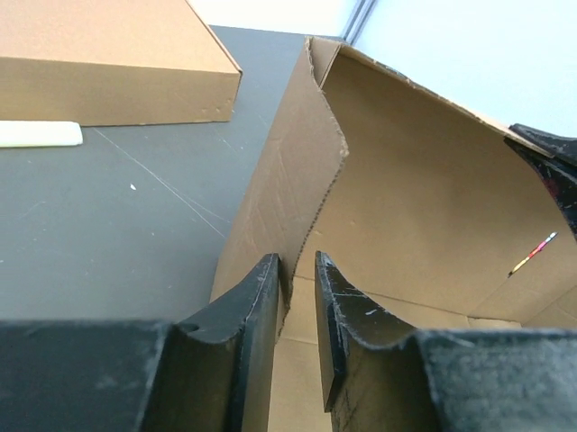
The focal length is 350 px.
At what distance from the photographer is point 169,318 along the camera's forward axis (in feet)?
0.80

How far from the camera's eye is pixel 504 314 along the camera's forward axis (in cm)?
35.6

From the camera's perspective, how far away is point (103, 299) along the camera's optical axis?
23.5cm

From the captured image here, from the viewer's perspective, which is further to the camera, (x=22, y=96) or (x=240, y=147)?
(x=240, y=147)

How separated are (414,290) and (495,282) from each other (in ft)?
0.26

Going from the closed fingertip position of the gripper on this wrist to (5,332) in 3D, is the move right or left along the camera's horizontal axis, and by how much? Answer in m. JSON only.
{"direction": "left", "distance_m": 0.029}

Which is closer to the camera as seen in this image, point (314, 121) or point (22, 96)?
point (314, 121)

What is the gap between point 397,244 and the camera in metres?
0.29

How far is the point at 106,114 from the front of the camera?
328 millimetres

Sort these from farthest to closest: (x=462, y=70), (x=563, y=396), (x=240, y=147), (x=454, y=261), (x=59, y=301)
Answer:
(x=462, y=70)
(x=240, y=147)
(x=454, y=261)
(x=59, y=301)
(x=563, y=396)

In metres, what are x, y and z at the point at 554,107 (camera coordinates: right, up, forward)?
(0.441, 0.184, 0.586)

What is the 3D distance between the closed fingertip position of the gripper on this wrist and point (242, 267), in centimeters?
5.0

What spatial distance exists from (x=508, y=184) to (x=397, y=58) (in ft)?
2.02

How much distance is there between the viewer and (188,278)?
0.27 m

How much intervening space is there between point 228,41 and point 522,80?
1.669ft

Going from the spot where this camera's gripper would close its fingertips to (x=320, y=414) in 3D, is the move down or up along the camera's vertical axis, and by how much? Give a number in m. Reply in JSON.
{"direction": "down", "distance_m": 0.117}

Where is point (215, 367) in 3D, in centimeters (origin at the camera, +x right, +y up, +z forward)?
(-1.1, -2.1, 4.9)

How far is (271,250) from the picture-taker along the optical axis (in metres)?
0.15

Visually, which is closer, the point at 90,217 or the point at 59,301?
the point at 59,301

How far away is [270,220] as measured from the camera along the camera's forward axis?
159 mm

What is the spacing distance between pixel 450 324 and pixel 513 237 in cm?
10.3

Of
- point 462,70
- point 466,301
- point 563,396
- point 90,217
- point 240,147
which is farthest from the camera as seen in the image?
point 462,70

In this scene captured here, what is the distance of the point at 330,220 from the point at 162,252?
0.13m

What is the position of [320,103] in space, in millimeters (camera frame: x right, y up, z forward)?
(10, 43, 134)

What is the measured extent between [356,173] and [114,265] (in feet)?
0.60

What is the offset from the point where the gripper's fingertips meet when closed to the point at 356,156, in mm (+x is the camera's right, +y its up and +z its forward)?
(41, 59, 82)

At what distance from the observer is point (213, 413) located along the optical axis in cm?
5.2
